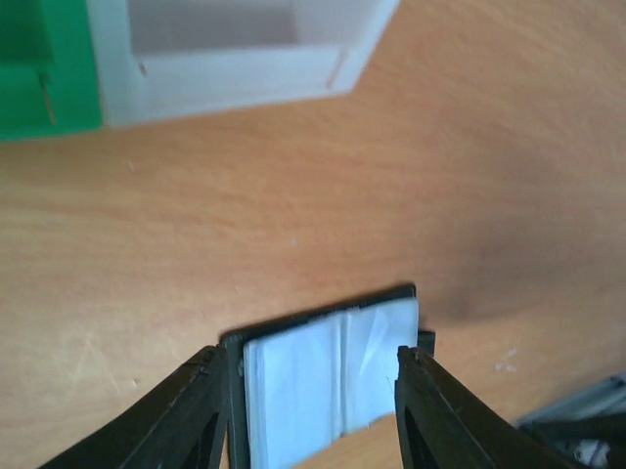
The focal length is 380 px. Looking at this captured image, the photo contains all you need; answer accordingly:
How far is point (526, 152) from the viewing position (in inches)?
14.01

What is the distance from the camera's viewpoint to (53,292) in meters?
0.170

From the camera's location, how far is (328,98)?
231mm

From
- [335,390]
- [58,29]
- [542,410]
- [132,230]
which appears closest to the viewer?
[58,29]

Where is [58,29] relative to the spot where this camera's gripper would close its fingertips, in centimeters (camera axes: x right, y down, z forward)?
(-7.2, -9.1, 1.2)

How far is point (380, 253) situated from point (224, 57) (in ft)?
0.567

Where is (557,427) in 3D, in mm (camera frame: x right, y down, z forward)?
(150, 119, 230)

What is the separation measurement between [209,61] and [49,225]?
0.327 feet

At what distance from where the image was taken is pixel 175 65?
0.460 feet

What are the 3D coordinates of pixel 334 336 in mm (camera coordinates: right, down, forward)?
(16, 70, 254)

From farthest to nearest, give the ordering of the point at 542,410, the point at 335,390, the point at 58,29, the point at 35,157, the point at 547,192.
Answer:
the point at 542,410
the point at 547,192
the point at 335,390
the point at 35,157
the point at 58,29

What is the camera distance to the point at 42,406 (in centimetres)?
17.5

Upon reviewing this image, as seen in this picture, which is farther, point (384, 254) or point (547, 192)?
point (547, 192)

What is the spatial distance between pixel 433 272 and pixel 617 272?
39.1cm

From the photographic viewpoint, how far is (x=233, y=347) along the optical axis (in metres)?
0.219

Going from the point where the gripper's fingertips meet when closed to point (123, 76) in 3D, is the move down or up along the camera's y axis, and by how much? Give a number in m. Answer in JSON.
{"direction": "up", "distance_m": 0.087}

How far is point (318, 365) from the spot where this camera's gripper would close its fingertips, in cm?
16.3

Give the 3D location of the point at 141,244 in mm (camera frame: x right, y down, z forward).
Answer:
(-83, 6, 187)

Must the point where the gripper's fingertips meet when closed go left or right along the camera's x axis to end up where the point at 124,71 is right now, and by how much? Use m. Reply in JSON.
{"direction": "left", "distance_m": 0.063}

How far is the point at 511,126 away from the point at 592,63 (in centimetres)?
15.5

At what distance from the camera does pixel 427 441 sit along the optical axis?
7.5 centimetres

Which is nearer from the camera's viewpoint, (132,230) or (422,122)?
(132,230)

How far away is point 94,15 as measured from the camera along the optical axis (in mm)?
108

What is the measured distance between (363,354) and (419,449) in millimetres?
193

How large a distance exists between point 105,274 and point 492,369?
0.370 m

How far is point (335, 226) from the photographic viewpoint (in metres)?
0.249

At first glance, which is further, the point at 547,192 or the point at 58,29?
the point at 547,192
